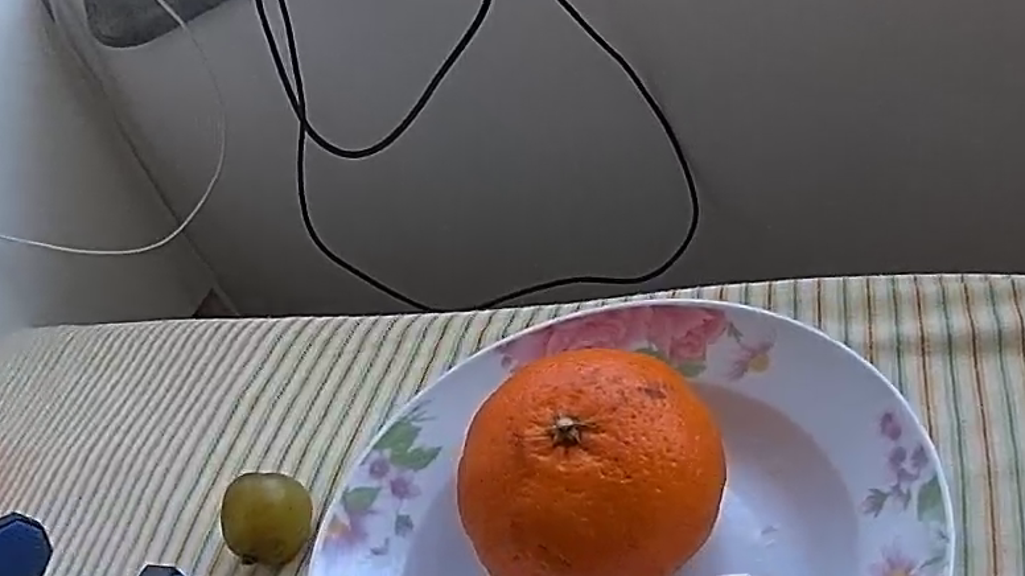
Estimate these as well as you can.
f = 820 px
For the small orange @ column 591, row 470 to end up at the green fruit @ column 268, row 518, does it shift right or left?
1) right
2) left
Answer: 2) left
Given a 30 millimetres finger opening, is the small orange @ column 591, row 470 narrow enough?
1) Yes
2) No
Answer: 2) No
